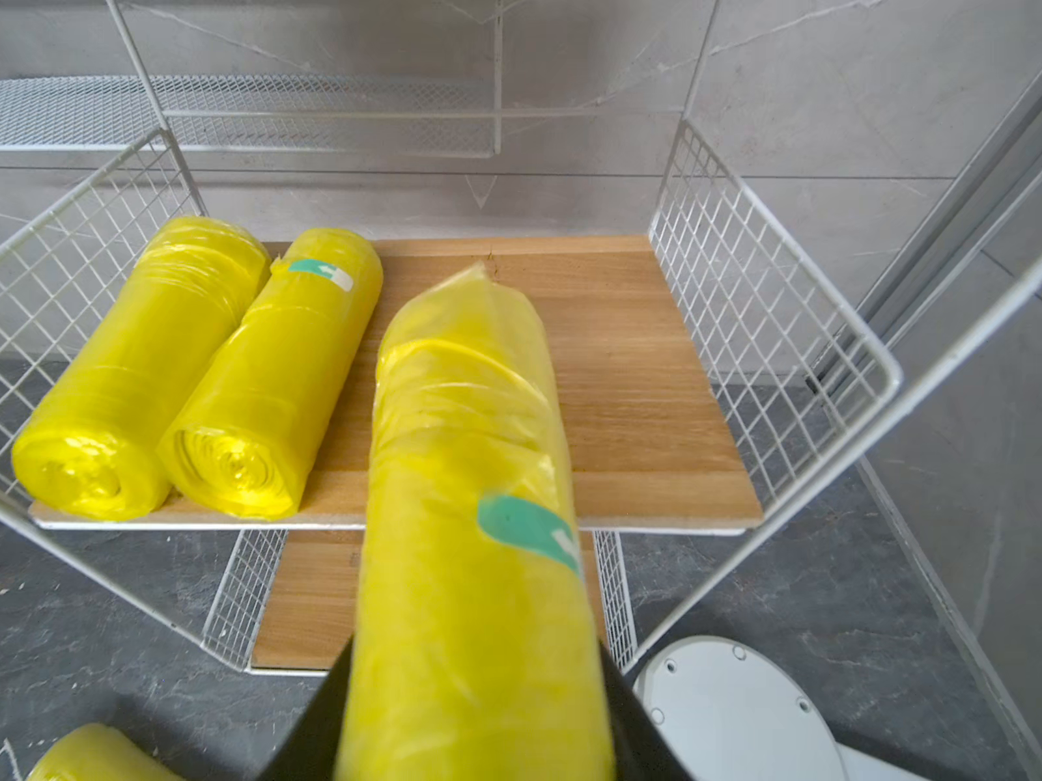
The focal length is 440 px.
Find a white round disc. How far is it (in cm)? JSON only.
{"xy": [741, 725], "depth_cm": 28.8}
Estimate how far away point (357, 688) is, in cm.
6.6
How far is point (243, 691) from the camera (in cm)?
34.8
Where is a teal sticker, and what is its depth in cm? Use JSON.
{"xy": [515, 522], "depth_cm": 8.0}
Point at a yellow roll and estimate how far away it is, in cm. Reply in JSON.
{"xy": [85, 446], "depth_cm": 14.0}
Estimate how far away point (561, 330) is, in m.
0.23
